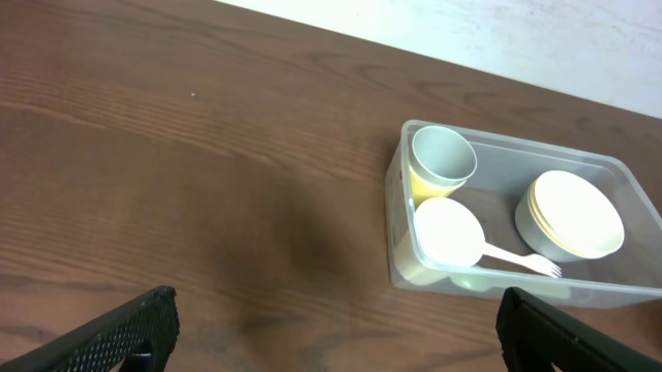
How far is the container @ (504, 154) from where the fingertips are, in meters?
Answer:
0.419 m
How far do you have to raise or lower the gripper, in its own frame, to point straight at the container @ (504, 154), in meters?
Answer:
0.079 m down
